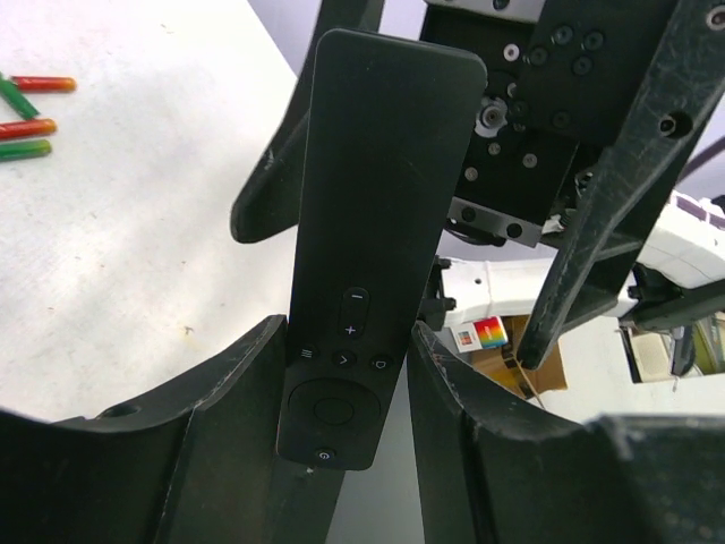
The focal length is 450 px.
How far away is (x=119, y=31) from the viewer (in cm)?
40.4

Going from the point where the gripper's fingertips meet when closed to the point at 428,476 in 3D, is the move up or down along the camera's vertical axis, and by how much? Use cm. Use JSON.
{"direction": "down", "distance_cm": 2.7}

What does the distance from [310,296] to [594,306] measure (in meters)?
0.103

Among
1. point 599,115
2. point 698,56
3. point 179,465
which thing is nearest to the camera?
point 179,465

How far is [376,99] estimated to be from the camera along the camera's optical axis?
0.331 feet

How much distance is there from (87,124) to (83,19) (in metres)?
0.101

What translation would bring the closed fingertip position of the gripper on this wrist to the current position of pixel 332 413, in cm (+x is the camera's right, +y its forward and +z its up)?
(-0.5, 0.7, -3.0)

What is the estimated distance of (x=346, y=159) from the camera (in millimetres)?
109

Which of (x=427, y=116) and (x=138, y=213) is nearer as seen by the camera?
(x=427, y=116)

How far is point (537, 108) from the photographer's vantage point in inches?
6.22

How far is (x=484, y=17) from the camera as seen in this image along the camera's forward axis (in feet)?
0.545

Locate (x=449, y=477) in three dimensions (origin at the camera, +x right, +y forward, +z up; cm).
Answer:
(1.5, 7.5, -3.4)

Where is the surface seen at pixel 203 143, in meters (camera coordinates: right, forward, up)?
(-0.160, 0.453, 0.137)

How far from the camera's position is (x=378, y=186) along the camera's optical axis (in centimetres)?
11.2

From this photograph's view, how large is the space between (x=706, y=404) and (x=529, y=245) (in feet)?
8.402

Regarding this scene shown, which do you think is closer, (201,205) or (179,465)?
(179,465)

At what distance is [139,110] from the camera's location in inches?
15.73

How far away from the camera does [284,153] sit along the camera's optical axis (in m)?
0.145

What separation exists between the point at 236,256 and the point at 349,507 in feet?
0.971

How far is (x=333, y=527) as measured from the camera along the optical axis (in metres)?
0.455

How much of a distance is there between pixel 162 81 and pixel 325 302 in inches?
15.86

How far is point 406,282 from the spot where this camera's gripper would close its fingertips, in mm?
33

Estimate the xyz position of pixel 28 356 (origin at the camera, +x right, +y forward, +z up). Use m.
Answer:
(-0.210, 0.279, -0.050)

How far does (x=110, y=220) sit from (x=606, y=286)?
34.5 centimetres

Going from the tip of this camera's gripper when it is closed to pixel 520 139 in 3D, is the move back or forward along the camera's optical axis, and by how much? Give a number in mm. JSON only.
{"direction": "forward", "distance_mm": 24}

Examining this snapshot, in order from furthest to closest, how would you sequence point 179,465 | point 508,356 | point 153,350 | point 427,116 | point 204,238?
point 508,356, point 204,238, point 153,350, point 427,116, point 179,465
